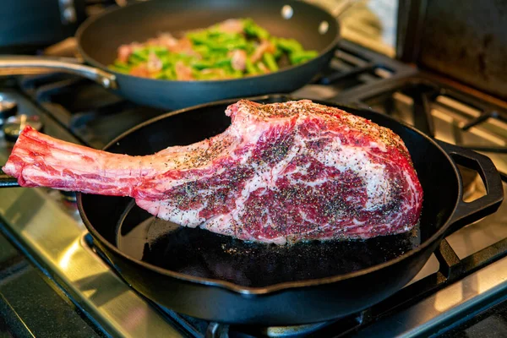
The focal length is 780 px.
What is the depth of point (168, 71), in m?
0.984
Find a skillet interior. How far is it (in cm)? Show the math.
Pixel: (257, 257)
Endpoints: (87, 216), (449, 214)
Apparent span = sqrt((449 - 87)^2 + (216 - 214)^2) = 362 px
Real span ≈ 32.3 cm
Depth = focal length * real span / apparent span = 780 * 32.3 / 362 = 69.6 cm
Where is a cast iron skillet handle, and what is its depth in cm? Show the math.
Pixel: (489, 183)
Endpoints: (471, 150), (477, 220)
Apparent span = sqrt((477 - 471)^2 + (220 - 150)^2) = 70 px
Real span ≈ 5.7 cm
Depth = focal length * real span / apparent span = 780 * 5.7 / 70 = 63.5 cm
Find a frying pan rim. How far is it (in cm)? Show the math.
Pixel: (286, 283)
Endpoints: (83, 219), (455, 209)
Apparent span = sqrt((455 - 83)^2 + (219 - 209)^2) = 372 px
Real span ≈ 26.3 cm
Depth = focal length * real span / apparent span = 780 * 26.3 / 372 = 55.1 cm
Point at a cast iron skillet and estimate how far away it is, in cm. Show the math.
Pixel: (274, 268)
Endpoints: (101, 248), (497, 207)
Apparent span = sqrt((497 - 101)^2 + (248 - 207)^2) = 398 px
Real span ≈ 34.2 cm
Depth = focal length * real span / apparent span = 780 * 34.2 / 398 = 67.0 cm
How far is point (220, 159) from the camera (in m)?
0.676
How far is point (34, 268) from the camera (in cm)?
71.3
